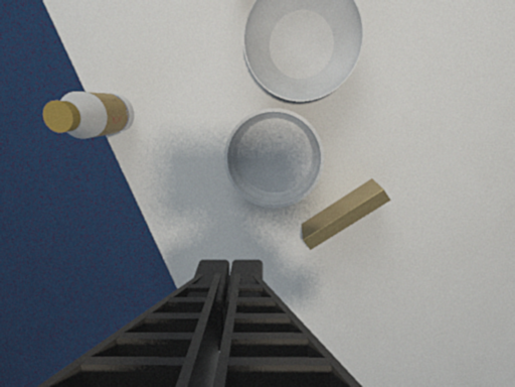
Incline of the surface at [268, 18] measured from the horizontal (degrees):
48
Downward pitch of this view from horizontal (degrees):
74
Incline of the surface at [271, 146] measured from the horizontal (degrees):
0
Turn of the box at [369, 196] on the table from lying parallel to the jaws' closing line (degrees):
36
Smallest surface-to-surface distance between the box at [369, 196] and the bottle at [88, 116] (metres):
0.254
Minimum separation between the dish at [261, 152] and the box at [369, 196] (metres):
0.034
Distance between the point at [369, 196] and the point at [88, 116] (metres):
0.311
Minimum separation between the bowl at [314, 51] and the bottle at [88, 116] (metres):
0.159
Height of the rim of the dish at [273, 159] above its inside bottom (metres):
0.026
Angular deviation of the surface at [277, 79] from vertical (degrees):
42
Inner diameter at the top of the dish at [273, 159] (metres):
0.111
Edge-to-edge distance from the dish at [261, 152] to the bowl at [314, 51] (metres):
0.014
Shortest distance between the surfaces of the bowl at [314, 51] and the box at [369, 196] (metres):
0.119
